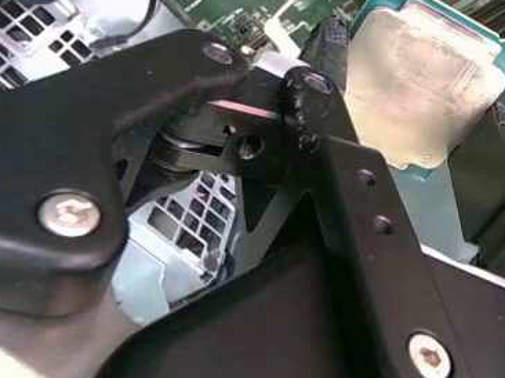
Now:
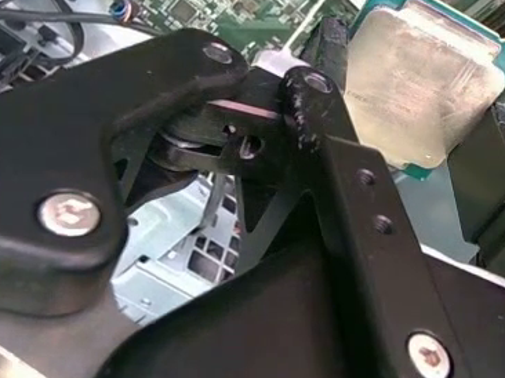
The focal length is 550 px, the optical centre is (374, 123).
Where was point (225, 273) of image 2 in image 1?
[183, 233]
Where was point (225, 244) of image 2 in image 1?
[186, 205]
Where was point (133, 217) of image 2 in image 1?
hidden
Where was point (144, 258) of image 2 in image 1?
hidden
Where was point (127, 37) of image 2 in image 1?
out of view
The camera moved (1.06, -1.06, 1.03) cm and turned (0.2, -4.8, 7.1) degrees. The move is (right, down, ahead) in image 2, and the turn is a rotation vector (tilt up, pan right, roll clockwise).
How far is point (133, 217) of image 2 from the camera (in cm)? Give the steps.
Match in image 1: hidden, so can't triangulate
Depth by eye ≈ 27.2 cm
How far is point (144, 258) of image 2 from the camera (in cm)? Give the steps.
Match in image 1: hidden, so can't triangulate
Depth by eye ≈ 29.6 cm
